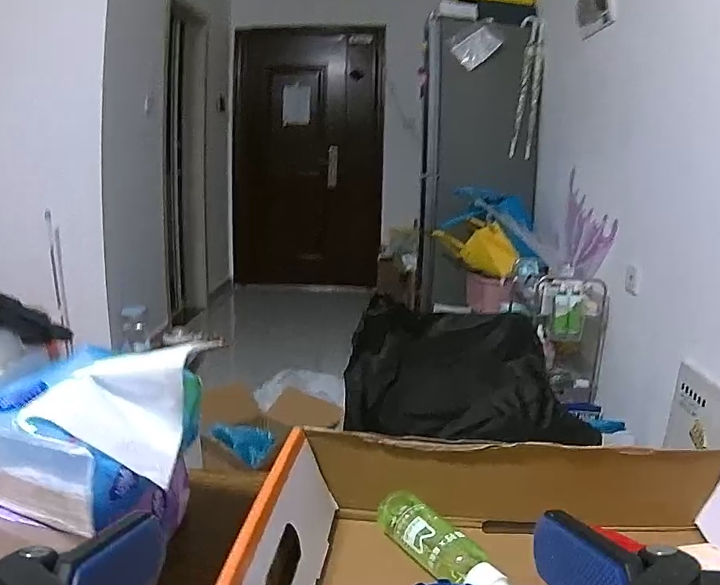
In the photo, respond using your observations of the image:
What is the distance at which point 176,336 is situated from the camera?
2.894 m

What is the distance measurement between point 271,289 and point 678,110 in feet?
11.606

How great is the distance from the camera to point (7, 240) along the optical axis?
2.355 metres

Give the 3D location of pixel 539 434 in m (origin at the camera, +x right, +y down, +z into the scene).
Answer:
(0.406, 0.313, 1.252)

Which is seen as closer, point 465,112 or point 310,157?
point 465,112

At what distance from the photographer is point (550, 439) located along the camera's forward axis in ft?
4.001

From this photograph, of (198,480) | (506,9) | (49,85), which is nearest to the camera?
(198,480)

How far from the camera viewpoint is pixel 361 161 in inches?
173.92

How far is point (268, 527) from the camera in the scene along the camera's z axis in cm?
27.8

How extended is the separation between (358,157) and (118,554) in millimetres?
4448

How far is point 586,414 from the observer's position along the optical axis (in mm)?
1701

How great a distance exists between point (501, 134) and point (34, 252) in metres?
2.246

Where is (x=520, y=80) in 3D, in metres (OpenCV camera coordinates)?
(0.770, -1.046, 2.655)

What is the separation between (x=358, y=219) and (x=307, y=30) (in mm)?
1541

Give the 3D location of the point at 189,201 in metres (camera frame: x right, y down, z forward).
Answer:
(-1.108, -0.617, 3.717)

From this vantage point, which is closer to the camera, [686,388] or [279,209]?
[686,388]

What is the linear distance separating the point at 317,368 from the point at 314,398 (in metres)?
1.023

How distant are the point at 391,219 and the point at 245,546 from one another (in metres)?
4.329

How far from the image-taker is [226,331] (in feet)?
11.137

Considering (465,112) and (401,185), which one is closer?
(465,112)

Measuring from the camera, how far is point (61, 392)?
286mm

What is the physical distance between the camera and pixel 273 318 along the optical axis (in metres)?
3.693

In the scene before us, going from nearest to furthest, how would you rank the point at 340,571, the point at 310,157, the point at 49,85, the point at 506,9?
the point at 340,571 < the point at 49,85 < the point at 506,9 < the point at 310,157
